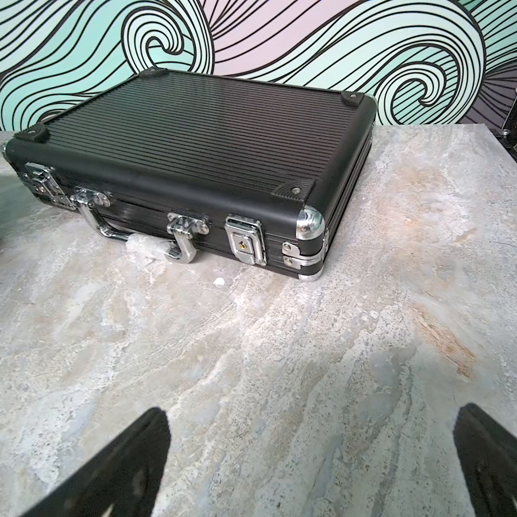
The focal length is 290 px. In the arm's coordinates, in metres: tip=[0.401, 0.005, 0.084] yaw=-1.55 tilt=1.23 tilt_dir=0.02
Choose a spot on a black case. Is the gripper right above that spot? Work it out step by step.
Black case: pixel (187, 156)
Spot straight below the gripper: (300, 472)
Error right in the picture ≈ -0.096 m
Error up in the picture ≈ 0.193 m
Picture right, in the arm's axes = (cos(yaw), sin(yaw)) = (cos(-1.55), sin(-1.55)) = (0.021, -1.000)
Picture up, in the arm's axes = (-sin(yaw), cos(yaw)) = (1.000, 0.021)
Move = error right × picture right + error up × picture up = -0.096 × (0.021, -1.000) + 0.193 × (1.000, 0.021) = (0.191, 0.100) m
New position = tip + move = (0.401, 0.005) + (0.191, 0.100) = (0.592, 0.105) m
Distance to move = √(0.191² + 0.100²) = 0.216 m
Lined up (within 0.02 m)? 0.216 ≥ 0.02, so no
